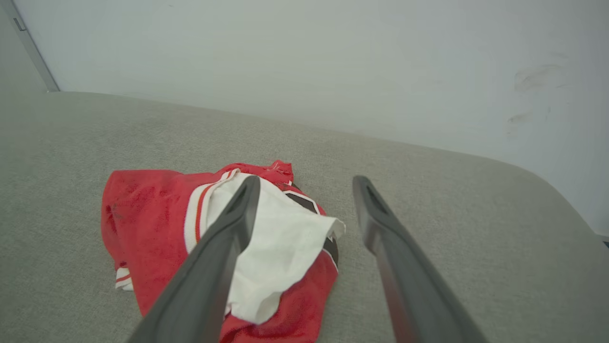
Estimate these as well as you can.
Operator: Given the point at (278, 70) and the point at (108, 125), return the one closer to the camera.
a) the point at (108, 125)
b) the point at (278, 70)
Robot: a
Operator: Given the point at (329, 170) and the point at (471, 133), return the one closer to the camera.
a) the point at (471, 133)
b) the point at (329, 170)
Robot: b
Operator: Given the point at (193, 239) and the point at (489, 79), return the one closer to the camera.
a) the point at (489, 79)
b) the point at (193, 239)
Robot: b
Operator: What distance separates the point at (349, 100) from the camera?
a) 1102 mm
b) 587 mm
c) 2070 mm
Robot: b
